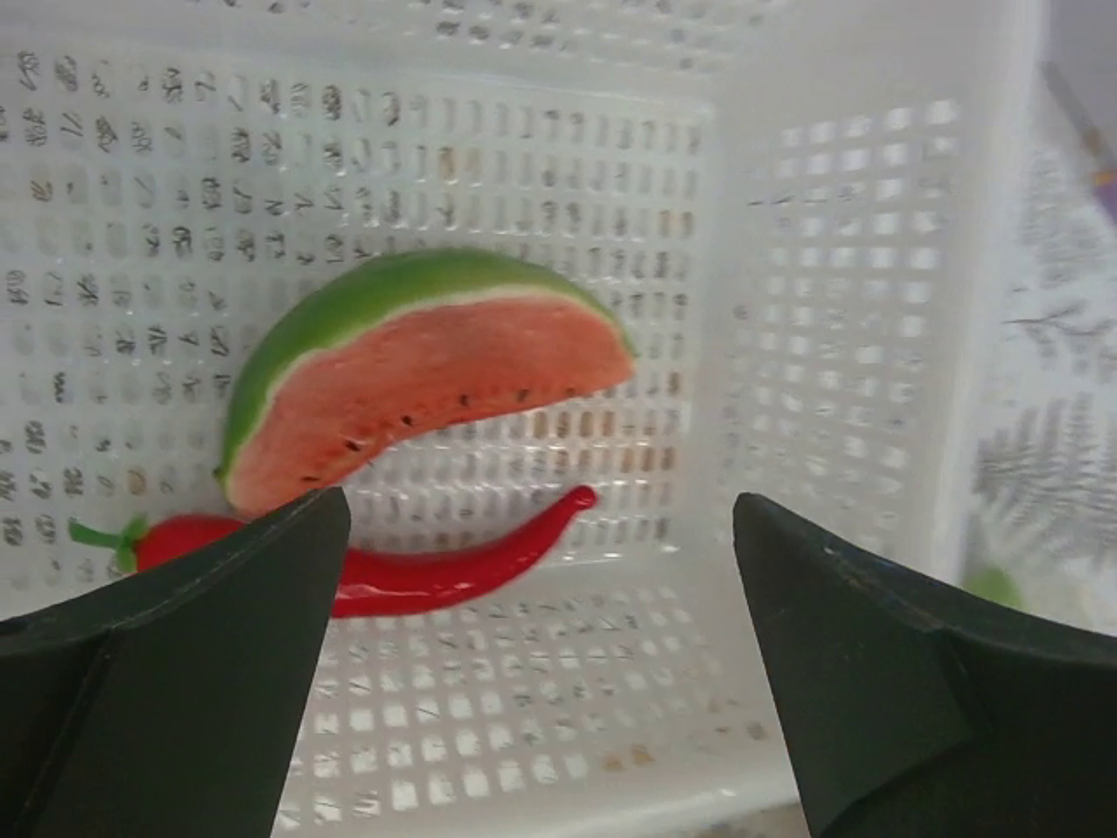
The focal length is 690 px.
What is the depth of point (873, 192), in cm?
22.2
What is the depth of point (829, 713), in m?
0.10
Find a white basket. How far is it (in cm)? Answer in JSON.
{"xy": [777, 178], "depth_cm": 25.4}
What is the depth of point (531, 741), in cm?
21.8
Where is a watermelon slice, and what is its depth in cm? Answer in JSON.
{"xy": [424, 341], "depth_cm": 21.0}
